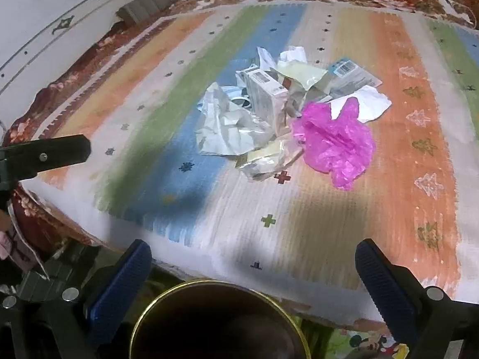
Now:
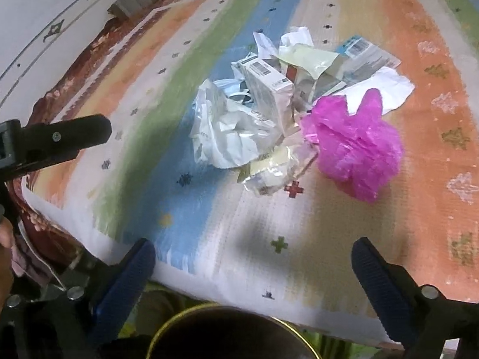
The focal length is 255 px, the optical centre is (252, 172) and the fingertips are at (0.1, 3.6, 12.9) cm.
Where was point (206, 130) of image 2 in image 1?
[211, 124]
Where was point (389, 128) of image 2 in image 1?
[363, 127]
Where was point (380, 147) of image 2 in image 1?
[354, 141]
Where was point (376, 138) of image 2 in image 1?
[352, 134]
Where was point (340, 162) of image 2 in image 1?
[323, 155]
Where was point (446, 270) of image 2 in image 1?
[413, 249]
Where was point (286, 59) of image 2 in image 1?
[283, 72]
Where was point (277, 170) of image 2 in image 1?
[270, 159]
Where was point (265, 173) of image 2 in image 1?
[260, 161]
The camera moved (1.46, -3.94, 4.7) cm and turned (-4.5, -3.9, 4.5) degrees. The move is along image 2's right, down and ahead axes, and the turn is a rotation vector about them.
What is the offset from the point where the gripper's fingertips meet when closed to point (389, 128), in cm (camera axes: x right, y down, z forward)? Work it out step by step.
In image 1: (363, 127)
Lens distortion: significant, but it mostly cancels in the depth
Without the rotation = (363, 127) rotated by (4.5, 3.9, -4.5) degrees = (382, 94)
Shift in y = 94 - 128 = -34 px
Pixels from centre = 94 - 172 = -78 px
Depth = (focal length · move down - pixels from centre · move ahead) / shift = (255 · (-3.94) - (-78) · 4.7) / (-34) = (-1004.7 - (-366.6)) / (-34) = -638.1 / (-34) = 18.8 cm
Right of the camera ≈ 11.4 cm
Down from the camera ≈ -3.6 cm
Offset = (right, down, depth) - fingertips = (11.4, -3.6, 18.8) - (0.1, 3.6, 12.9) = (11.3, -7.2, 5.9) cm
Between the fingers? no
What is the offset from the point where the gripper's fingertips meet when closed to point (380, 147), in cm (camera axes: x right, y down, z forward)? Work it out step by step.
In image 1: (354, 141)
Lens distortion: significant, but it mostly cancels in the depth
Without the rotation = (354, 141) rotated by (4.5, 3.9, -4.5) degrees = (373, 110)
Shift in y = 110 - 147 = -37 px
Pixels from centre = 110 - 172 = -62 px
Depth = (focal length · move down - pixels from centre · move ahead) / shift = (255 · (-3.94) - (-62) · 4.7) / (-37) = (-1004.7 - (-291.4)) / (-37) = -713.3 / (-37) = 19.3 cm
Right of the camera ≈ 10.7 cm
Down from the camera ≈ -2.1 cm
Offset = (right, down, depth) - fingertips = (10.7, -2.1, 19.3) - (0.1, 3.6, 12.9) = (10.6, -5.7, 6.4) cm
Between the fingers? no
